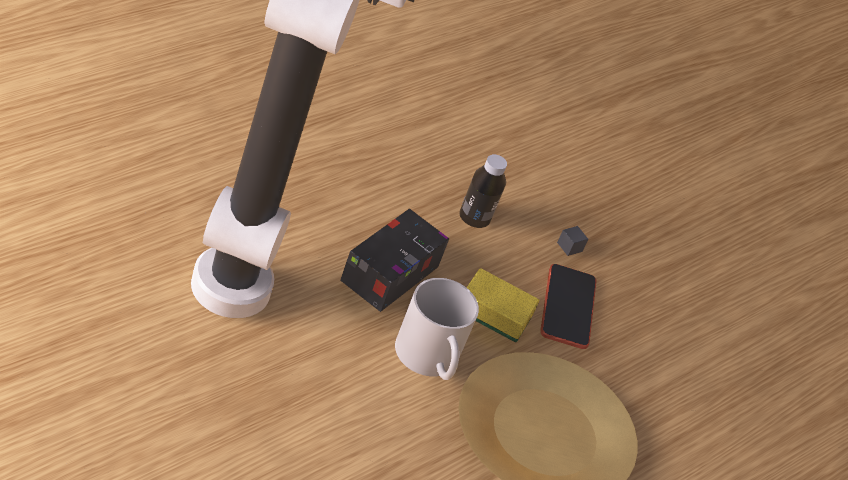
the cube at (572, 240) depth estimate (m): 2.38
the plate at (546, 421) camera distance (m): 2.16
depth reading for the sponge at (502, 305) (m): 2.24
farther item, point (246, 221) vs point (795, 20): point (795, 20)
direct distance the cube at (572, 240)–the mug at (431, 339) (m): 0.36
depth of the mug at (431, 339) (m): 2.11
